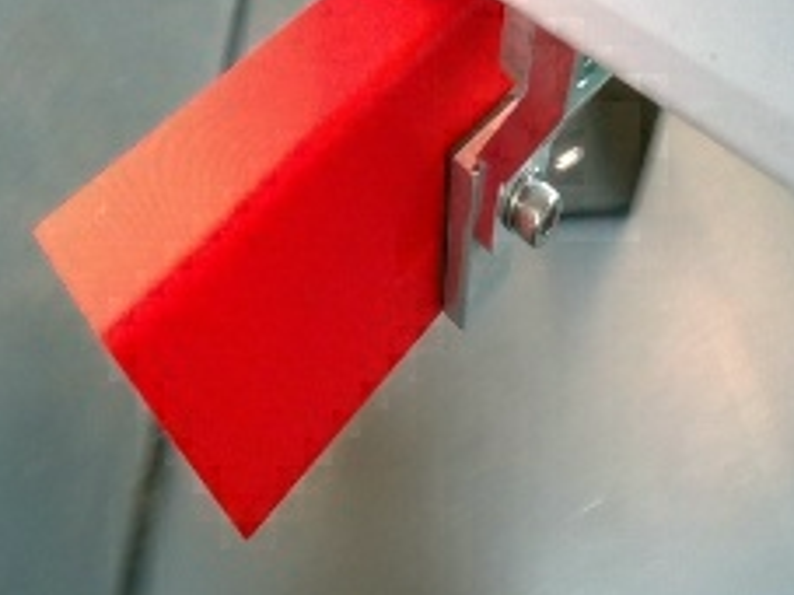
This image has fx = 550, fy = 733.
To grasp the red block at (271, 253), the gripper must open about 9 centimetres.
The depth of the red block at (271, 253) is 9 centimetres.
